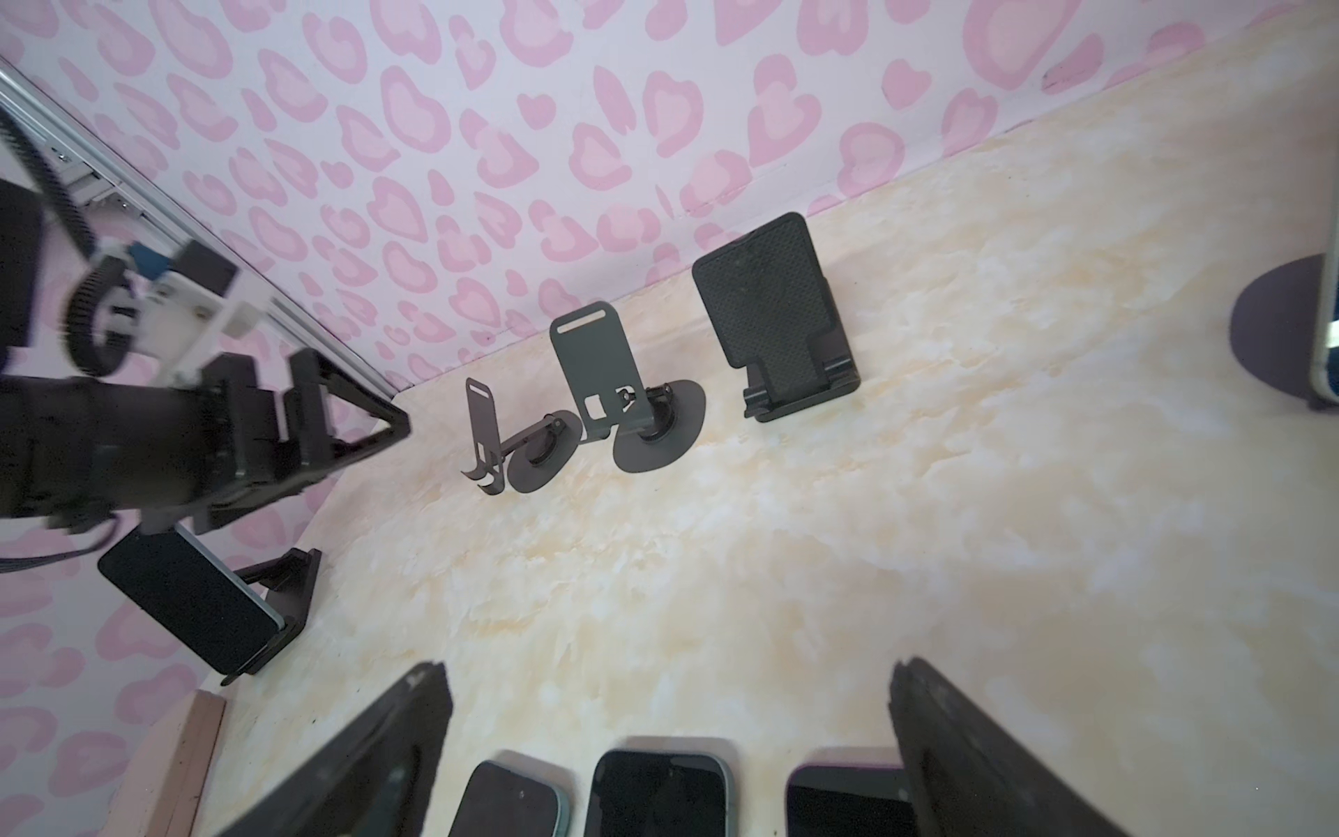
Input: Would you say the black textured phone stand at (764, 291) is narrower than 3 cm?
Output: no
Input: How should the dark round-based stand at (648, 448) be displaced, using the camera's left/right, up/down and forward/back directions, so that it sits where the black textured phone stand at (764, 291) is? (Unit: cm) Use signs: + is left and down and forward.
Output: -7.0, -9.0, -8.3
